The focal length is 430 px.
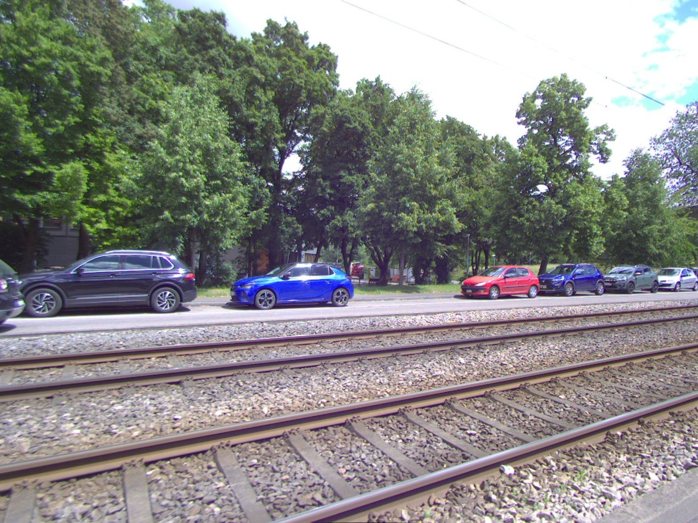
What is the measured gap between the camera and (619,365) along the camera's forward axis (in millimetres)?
6730

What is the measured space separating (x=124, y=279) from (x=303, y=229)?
16.7 metres

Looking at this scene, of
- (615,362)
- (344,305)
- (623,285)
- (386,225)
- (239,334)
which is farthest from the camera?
(623,285)

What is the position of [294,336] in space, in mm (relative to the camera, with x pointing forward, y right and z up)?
(7817, -982, -1298)

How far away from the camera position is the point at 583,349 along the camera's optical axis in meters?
7.59

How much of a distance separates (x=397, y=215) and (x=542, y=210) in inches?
395

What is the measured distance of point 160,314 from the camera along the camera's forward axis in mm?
11348

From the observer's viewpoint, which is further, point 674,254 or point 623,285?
point 674,254

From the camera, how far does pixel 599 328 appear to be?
1012cm

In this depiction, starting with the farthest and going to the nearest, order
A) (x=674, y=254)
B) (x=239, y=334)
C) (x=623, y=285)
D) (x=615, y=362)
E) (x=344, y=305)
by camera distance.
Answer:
(x=674, y=254)
(x=623, y=285)
(x=344, y=305)
(x=239, y=334)
(x=615, y=362)

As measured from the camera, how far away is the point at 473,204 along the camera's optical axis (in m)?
28.7

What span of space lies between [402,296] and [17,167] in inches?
613

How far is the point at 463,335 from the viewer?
9.11 metres

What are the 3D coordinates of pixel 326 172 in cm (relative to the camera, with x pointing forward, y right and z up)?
(2640, -133, 525)

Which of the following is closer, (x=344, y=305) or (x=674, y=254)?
(x=344, y=305)

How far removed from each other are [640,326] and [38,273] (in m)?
13.4

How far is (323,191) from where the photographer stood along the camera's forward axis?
26.0m

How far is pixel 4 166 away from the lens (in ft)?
56.1

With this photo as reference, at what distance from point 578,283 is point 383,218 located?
10348 millimetres

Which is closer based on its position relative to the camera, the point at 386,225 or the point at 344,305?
the point at 344,305

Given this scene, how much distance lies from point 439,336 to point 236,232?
434 inches

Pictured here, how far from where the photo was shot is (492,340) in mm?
8378

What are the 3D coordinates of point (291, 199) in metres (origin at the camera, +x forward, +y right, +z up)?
(28.89, -3.83, 3.96)
